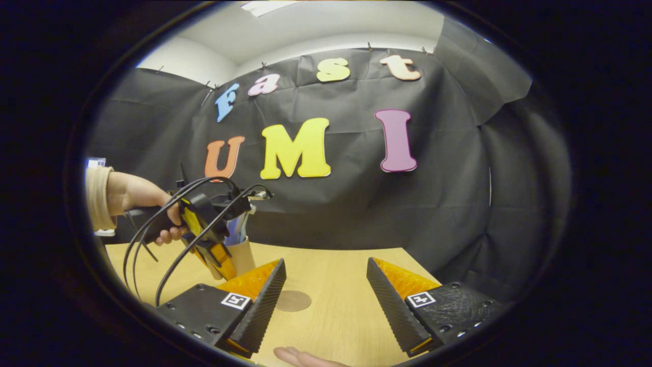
- Are the camera and pixel (274,74) separated by more than 2000 mm? Answer yes or no.
- no
- Which one is closer up, pixel (265,149) or pixel (353,234)?
- pixel (353,234)
- How far off is pixel (410,115) from pixel (389,80)? (in mm) A rough figure will do.
- 287 mm
